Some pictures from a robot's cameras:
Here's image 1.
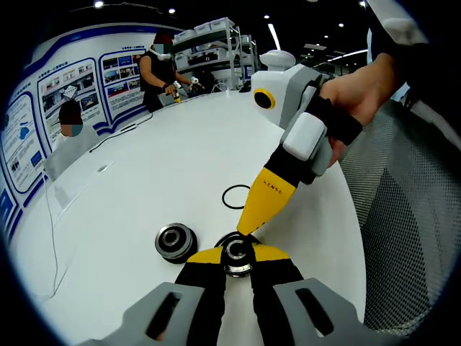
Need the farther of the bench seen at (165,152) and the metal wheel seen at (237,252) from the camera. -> the bench
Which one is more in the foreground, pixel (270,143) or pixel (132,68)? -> pixel (270,143)
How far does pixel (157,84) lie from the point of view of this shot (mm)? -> 984 millimeters
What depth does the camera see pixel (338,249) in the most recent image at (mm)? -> 119 millimeters
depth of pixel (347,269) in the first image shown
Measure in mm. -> 99 millimeters
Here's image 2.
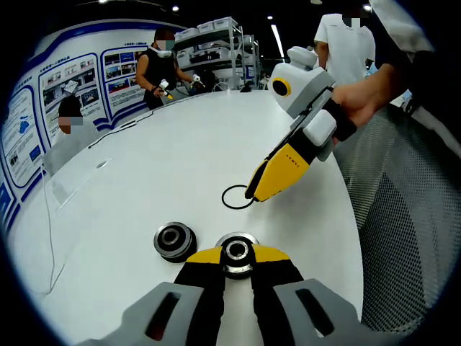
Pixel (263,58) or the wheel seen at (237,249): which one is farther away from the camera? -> pixel (263,58)
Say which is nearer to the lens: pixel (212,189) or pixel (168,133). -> pixel (212,189)
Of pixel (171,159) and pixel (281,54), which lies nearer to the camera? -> pixel (171,159)
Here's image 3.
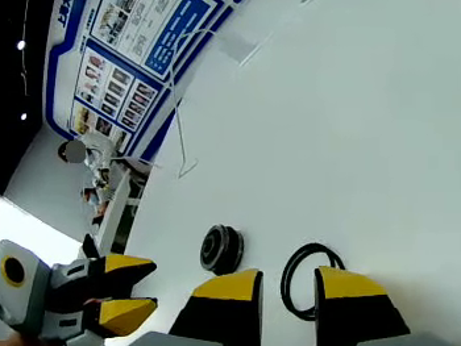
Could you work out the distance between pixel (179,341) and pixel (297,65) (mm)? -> 298 millimeters
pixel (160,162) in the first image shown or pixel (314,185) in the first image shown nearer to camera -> pixel (314,185) in the first image shown
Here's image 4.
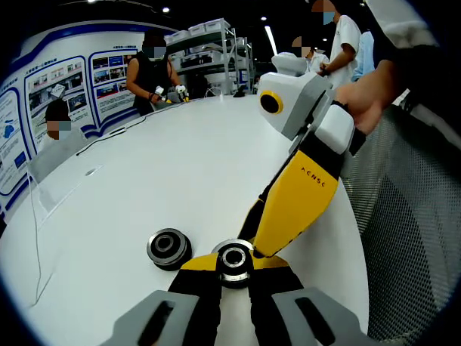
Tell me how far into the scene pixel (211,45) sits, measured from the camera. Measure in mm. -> 3101 millimeters
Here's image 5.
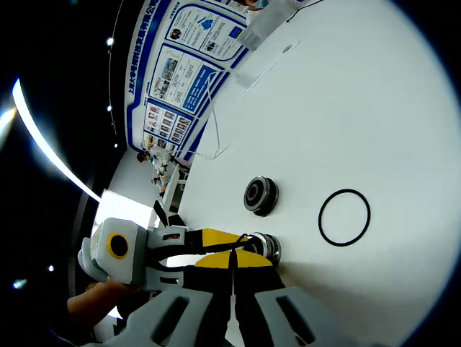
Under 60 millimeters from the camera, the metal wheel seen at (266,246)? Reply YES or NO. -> NO
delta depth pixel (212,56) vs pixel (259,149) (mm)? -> 1386 millimeters
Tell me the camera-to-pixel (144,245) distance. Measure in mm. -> 142 millimeters
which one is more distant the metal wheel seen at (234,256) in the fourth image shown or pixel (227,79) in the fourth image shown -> pixel (227,79) in the fourth image shown
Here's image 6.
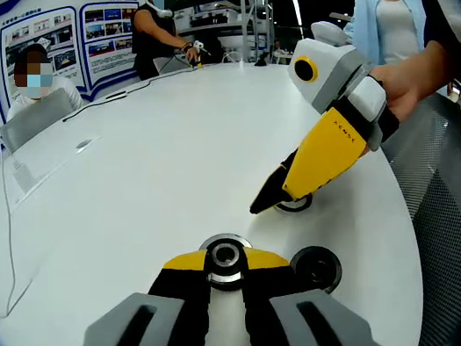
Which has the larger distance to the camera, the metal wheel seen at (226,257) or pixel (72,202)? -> pixel (72,202)
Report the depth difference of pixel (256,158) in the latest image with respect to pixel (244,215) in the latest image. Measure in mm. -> 75 millimeters
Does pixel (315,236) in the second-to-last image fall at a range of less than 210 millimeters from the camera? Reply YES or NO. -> YES
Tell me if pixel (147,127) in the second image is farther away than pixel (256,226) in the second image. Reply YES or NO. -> YES
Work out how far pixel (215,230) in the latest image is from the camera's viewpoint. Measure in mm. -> 164 millimeters
